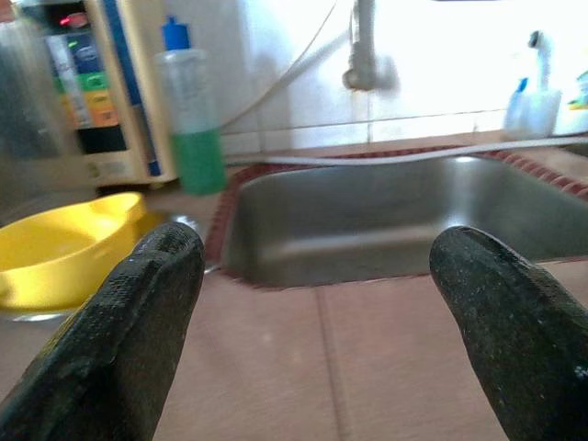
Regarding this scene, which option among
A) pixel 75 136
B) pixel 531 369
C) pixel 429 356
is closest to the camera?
pixel 531 369

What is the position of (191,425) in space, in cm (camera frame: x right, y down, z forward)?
(-5.3, 10.4, 18.3)

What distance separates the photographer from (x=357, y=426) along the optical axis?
17.5 cm

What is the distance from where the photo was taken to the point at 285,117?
2.040ft

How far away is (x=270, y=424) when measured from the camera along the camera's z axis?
7.09 inches

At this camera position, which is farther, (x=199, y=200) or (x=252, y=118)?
(x=252, y=118)

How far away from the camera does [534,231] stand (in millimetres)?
475

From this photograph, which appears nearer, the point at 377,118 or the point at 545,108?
the point at 545,108

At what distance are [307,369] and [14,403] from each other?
17.6 centimetres

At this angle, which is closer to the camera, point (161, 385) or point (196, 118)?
point (161, 385)

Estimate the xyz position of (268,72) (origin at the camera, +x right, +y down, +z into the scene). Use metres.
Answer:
(-0.045, -0.233, 0.590)

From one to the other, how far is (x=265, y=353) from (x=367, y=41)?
52.7cm

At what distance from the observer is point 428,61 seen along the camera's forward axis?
0.60m

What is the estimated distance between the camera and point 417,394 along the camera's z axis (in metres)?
0.19

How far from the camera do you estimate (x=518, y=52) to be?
0.60m

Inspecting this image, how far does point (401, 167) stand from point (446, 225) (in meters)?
0.13

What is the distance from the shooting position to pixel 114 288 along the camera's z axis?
2.66 inches

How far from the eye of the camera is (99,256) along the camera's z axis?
0.25 m

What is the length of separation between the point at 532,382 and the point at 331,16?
0.60m

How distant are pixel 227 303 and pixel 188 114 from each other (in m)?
0.25

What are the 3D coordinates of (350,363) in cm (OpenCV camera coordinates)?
(3.1, 8.3, 21.0)

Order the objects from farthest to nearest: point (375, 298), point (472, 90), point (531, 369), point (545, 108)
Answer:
point (472, 90) > point (545, 108) > point (375, 298) > point (531, 369)
